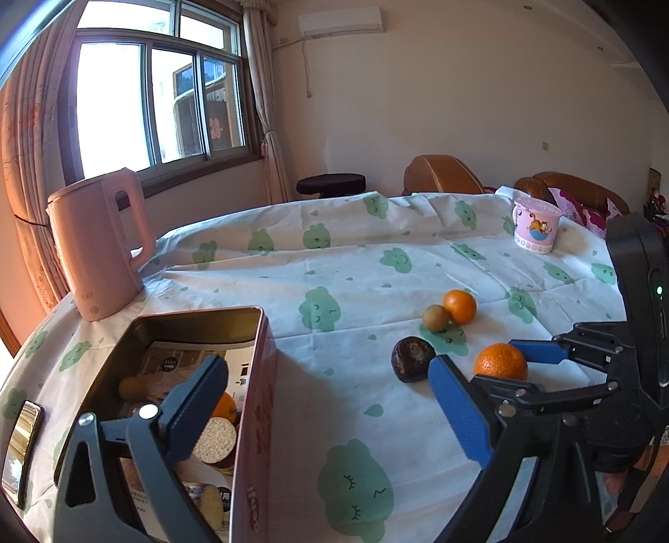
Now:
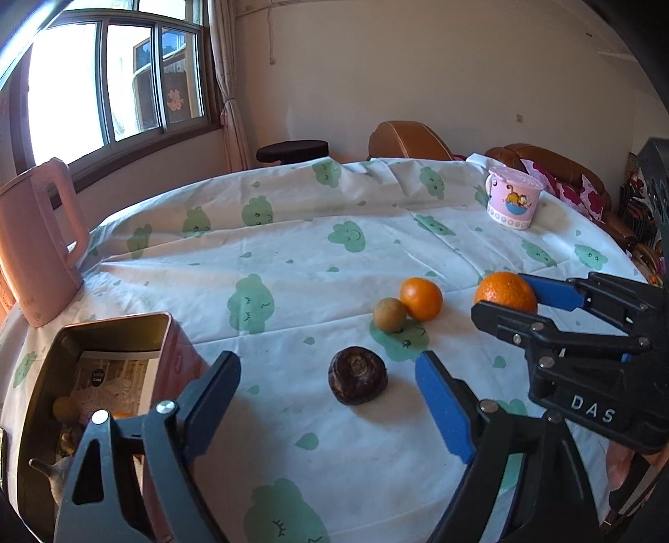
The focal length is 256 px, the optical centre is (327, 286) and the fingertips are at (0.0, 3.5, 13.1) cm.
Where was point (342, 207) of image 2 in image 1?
[390, 236]
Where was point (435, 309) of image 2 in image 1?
[471, 314]
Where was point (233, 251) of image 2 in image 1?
[298, 269]
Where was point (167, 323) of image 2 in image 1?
[259, 315]
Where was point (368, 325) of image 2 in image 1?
[418, 327]
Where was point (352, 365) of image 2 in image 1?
[410, 349]
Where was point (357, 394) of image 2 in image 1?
[414, 372]
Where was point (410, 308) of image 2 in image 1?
[451, 313]
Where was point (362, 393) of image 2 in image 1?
[419, 371]
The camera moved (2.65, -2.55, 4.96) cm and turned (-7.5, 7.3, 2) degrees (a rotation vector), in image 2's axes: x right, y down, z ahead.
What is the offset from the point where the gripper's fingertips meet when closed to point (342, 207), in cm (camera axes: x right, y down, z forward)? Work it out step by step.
Same point in image 1: (390, 236)
Lens distortion: too large to triangulate
Depth ≈ 35.3 cm
Right of the camera ≈ 2.2 cm
Down from the camera ≈ -11.2 cm
From the fingertips = (right, down, depth) - fingertips = (2.2, -11.2, 35.3) - (0.0, 3.5, 13.1) = (2.2, -14.7, 22.2) cm
Between the fingers? no
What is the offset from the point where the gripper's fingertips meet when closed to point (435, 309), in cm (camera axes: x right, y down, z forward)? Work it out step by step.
Same point in image 1: (471, 314)
Lens distortion: large, but it has little effect on this depth
Without the rotation = (471, 314) rotated by (7.5, -7.3, -2) degrees = (430, 276)
Parallax in y = 276 - 309 = -33 px
Pixels from centre = 276 - 286 = -10 px
Depth = (focal length · move down - pixels from centre · move ahead) / parallax = (256 · (-2.55) - (-10) · 4.96) / (-33) = (-652.8 - (-49.6)) / (-33) = -603.2 / (-33) = 18.3 cm
Right of the camera ≈ 8.3 cm
Down from the camera ≈ 1.8 cm
From the fingertips = (right, down, depth) - fingertips = (8.3, 1.8, 18.3) - (0.0, 3.5, 13.1) = (8.3, -1.7, 5.2) cm
Between the fingers? no
